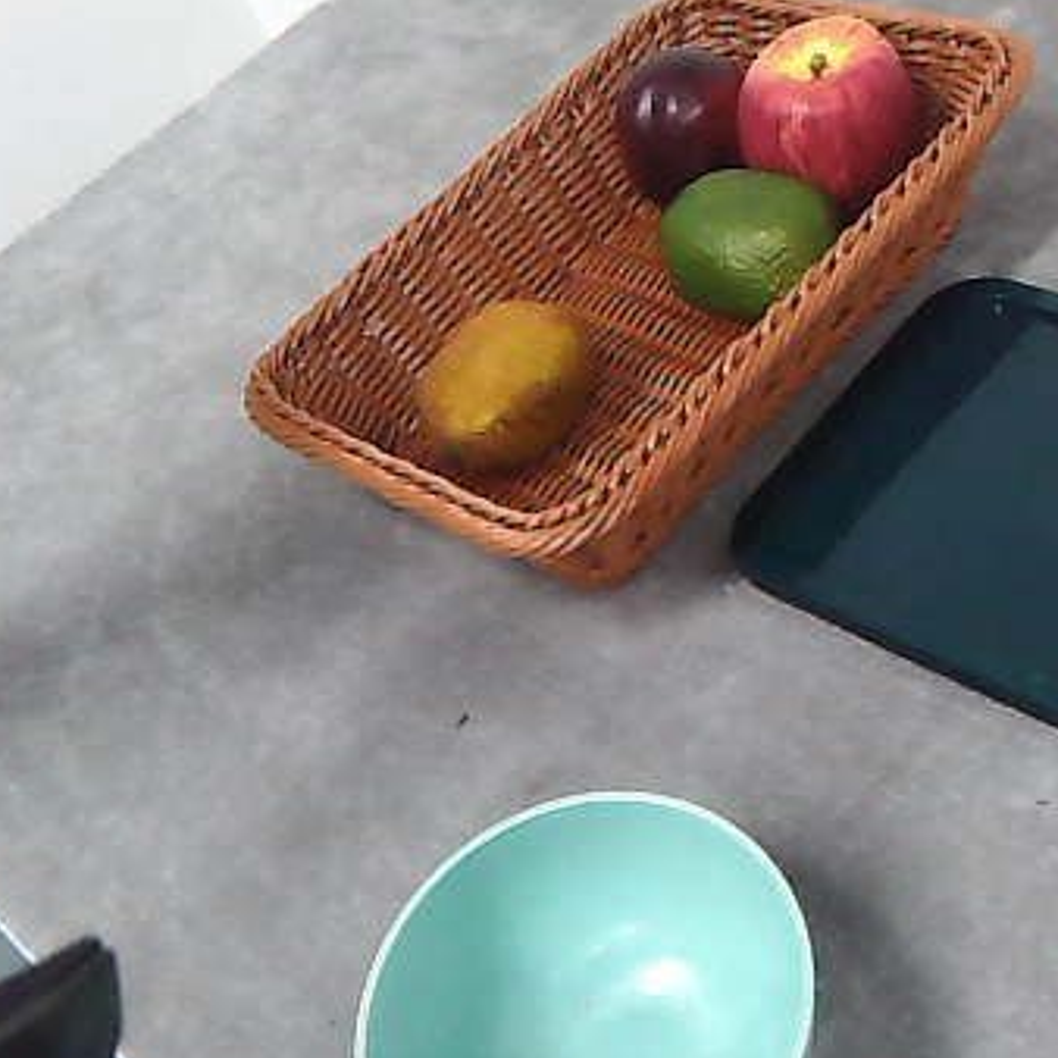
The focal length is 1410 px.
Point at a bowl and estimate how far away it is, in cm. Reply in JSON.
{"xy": [586, 1022], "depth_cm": 39.9}
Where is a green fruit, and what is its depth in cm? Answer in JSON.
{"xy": [743, 233], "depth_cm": 52.4}
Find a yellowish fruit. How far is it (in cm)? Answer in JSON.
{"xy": [505, 380], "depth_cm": 51.5}
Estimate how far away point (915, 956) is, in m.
0.394
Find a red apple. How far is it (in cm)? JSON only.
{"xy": [827, 98], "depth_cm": 52.8}
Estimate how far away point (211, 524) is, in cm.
59.5
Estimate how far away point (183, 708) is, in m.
0.533
